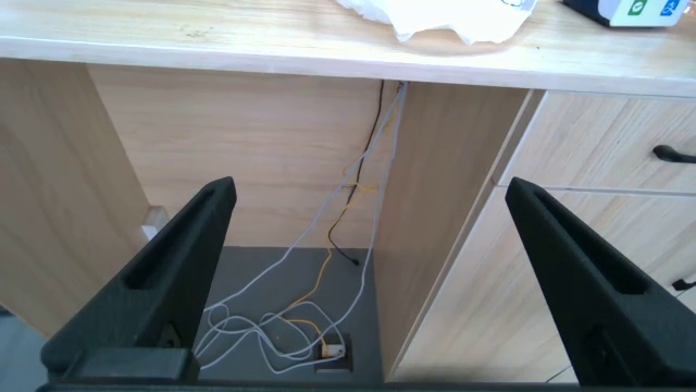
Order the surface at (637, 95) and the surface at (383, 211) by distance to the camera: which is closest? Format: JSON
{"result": "surface at (637, 95)"}
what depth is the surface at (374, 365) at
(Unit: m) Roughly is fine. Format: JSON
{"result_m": 1.06}
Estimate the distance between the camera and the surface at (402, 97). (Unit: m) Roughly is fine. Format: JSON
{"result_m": 0.82}
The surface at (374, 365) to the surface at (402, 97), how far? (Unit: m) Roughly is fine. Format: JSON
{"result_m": 0.77}
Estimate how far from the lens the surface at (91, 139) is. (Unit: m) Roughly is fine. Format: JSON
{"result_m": 0.82}
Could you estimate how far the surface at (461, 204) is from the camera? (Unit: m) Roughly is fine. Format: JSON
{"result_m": 0.52}
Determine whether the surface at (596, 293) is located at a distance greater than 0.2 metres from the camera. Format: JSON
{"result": false}
